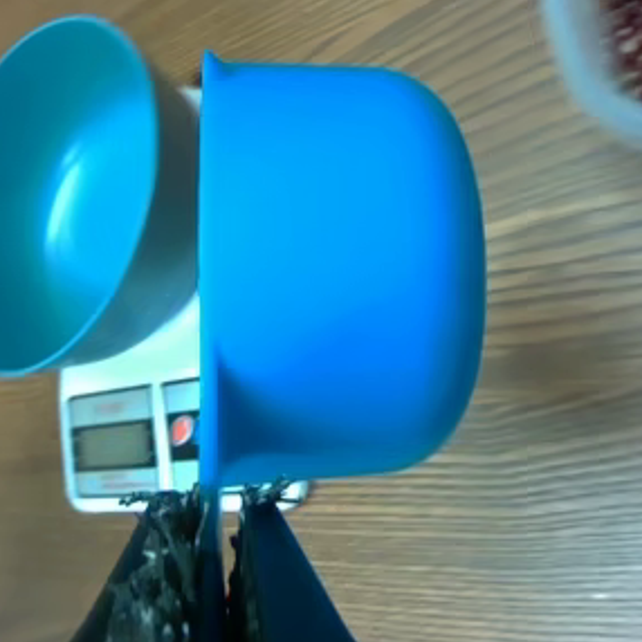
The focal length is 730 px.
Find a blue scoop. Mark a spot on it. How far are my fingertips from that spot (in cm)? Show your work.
Where the fingertips would meet: pixel (232, 533), depth ≈ 9.5 cm
Blue scoop: pixel (342, 227), depth ≈ 9.0 cm
Forward = object depth − fingertip depth = 9.0 − 9.5 = -0.5 cm
Right of the fingertips ≈ 1.4 cm
Down from the fingertips ≈ -4.0 cm
Distance = √(forward² + right² + down²) = √((-0.5)² + 1.4² + (-4.0)²) = 4.3 cm
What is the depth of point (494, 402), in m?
0.282
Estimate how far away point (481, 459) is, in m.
0.281
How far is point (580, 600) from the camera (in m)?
0.251
